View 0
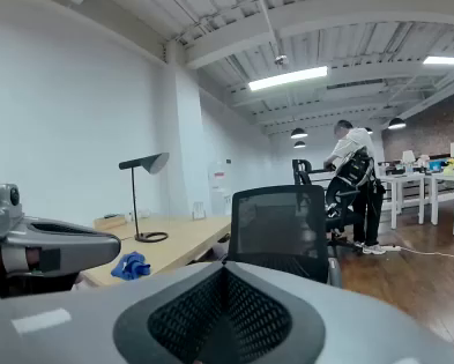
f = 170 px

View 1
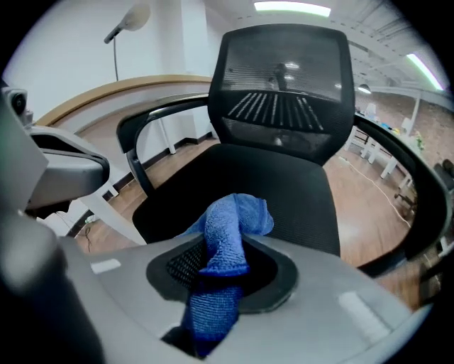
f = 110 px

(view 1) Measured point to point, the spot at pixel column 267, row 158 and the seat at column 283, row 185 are fourteen centimetres apart.
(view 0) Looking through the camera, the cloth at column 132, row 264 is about fifty-two centimetres away.
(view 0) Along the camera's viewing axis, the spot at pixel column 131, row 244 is eighty-nine centimetres out.
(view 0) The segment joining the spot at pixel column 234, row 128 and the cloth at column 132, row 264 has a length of three hundred ninety centimetres.
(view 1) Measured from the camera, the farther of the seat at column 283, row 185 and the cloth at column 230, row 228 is the seat.
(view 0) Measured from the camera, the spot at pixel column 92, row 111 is one hundred twenty-three centimetres away.
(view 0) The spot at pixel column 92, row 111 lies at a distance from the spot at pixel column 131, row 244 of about one hundred twenty centimetres.
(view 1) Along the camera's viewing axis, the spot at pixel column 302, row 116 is twenty-six centimetres out.
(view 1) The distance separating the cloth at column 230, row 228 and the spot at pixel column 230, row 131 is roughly forty-one centimetres.
